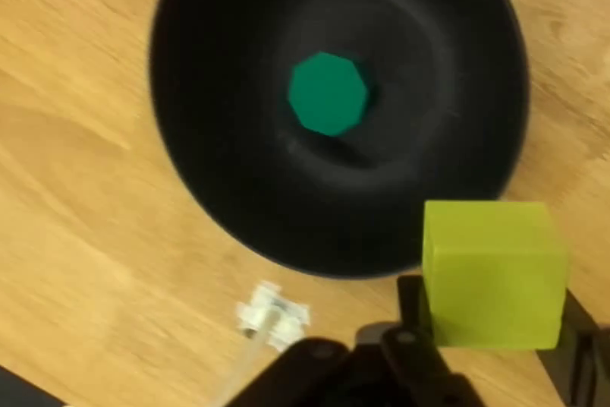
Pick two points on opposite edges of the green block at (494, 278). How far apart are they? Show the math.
Physical size ≈ 4.1 cm
Opposite edges: (493, 347), (497, 201)
Apparent size = √((497 - 493)² + (347 - 201)²) = 146 px
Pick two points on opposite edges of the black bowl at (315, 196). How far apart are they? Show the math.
Physical size ≈ 16.9 cm
Opposite edges: (158, 124), (525, 124)
Apparent size = 525 - 158 = 367 px
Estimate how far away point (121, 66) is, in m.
0.32
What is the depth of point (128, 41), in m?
0.32
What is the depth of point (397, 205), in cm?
31.3
